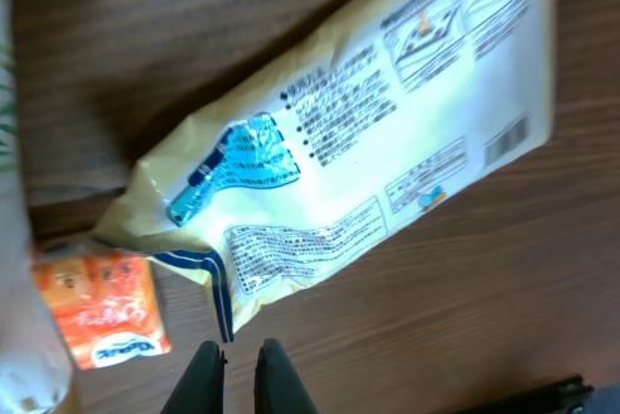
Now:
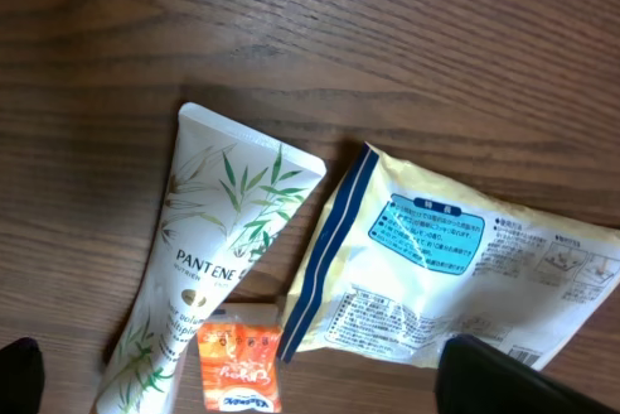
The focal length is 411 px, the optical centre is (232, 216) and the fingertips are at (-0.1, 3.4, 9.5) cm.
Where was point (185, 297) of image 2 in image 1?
out of view
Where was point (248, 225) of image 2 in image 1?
out of view
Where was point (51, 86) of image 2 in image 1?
out of view
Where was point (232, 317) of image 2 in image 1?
[76, 248]
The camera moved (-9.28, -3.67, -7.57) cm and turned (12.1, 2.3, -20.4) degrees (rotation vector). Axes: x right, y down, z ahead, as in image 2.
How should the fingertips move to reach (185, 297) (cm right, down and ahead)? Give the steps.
In image 1: out of view, so can't triangulate
Estimated depth ≈ 20.6 cm
Right of the camera = (x - centre x) * depth / focal length = (185 - 232) * 20.6 / 411 = -2.4 cm
Down from the camera = (y - centre y) * depth / focal length = (297 - 216) * 20.6 / 411 = 4.1 cm
From the fingertips = (right, down, depth) - fingertips = (-2.4, 4.1, 20.6) - (-0.1, 3.4, 9.5) = (-2.3, 0.7, 11.1) cm
Between the fingers? no
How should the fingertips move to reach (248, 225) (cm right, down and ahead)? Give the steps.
In image 1: out of view, so can't triangulate
Estimated depth ≈ 19.7 cm
Right of the camera = (x - centre x) * depth / focal length = (248 - 232) * 19.7 / 411 = 0.8 cm
Down from the camera = (y - centre y) * depth / focal length = (225 - 216) * 19.7 / 411 = 0.4 cm
From the fingertips = (right, down, depth) - fingertips = (0.8, 0.4, 19.7) - (-0.1, 3.4, 9.5) = (0.9, -3.0, 10.2) cm
Between the fingers? no
